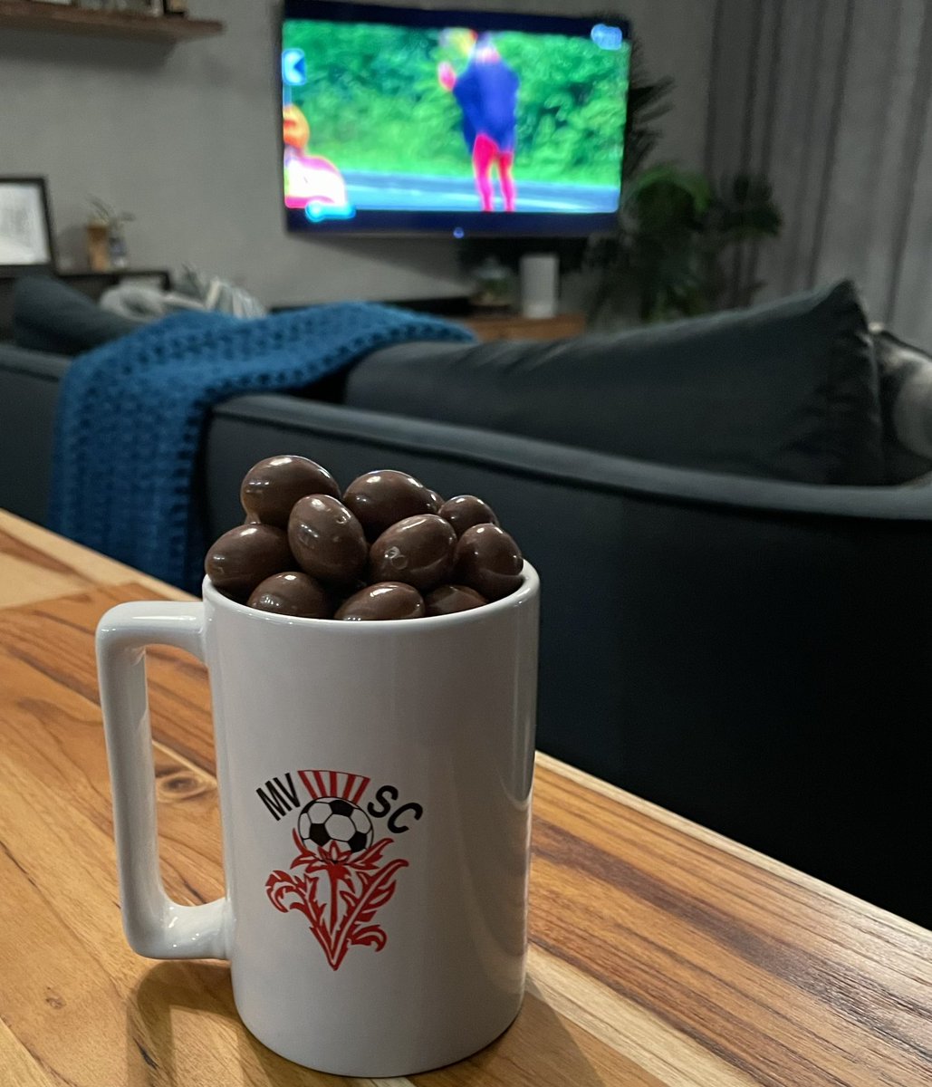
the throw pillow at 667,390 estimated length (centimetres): 65
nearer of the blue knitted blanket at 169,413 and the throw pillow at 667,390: throw pillow
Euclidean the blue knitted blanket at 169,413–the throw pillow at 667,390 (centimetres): 76
